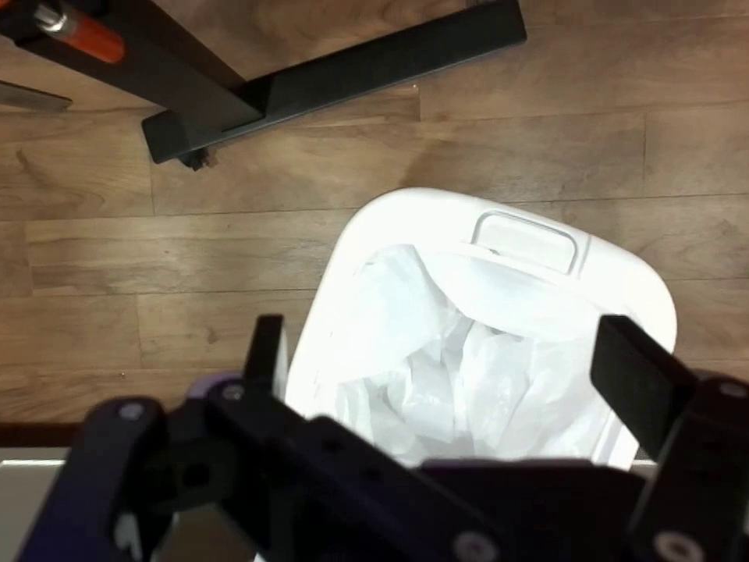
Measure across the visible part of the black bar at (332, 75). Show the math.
Physical size ≈ 7.7 cm
Edges: (326, 55), (341, 100)
Apparent size = √((341 − 326)² + (100 − 55)²) = 47 px
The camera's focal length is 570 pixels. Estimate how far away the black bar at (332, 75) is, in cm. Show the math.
Depth = focal length × physical size ÷ apparent size = 570 × 7.7 ÷ 47 = 93.4 cm
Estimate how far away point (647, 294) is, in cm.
49.1
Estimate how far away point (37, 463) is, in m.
0.982
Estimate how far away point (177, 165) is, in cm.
108.6
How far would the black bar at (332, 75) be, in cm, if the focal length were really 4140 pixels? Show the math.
Depth = focal length × physical size ÷ apparent size = 4140 × 7.7 ÷ 47 = 678.3 cm
